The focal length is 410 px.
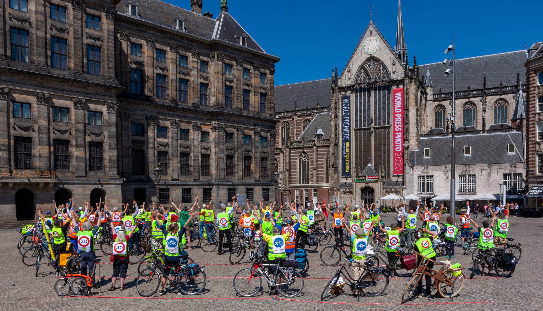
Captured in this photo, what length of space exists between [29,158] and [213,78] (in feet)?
63.4

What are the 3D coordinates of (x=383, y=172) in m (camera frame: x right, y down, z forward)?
(16.13, 2.50, 58.50)

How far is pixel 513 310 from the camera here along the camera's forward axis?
9.15 meters

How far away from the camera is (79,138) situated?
1238 inches

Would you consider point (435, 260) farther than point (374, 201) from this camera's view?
No

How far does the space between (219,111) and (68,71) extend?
1509 cm

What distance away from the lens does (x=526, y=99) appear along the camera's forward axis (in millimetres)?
53844

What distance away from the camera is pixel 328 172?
67.7m

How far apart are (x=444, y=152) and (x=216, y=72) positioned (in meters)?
32.2

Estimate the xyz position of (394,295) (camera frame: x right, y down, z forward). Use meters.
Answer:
(3.17, 3.63, 10.50)

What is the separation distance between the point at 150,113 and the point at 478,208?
39068 millimetres

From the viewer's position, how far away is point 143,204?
21234mm

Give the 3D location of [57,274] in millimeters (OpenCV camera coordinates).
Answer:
(-6668, 3712, 12664)

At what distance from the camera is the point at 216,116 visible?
1671 inches

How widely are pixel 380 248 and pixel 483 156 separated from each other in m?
41.5

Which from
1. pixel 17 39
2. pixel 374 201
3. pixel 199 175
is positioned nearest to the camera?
pixel 17 39

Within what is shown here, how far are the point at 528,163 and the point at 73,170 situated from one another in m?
42.1

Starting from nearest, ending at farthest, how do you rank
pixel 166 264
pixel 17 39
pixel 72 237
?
pixel 166 264
pixel 72 237
pixel 17 39

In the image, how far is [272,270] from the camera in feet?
34.1

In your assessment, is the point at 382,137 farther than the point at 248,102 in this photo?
Yes

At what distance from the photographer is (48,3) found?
30.1 m

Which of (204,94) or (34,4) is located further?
(204,94)

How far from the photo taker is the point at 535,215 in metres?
39.9
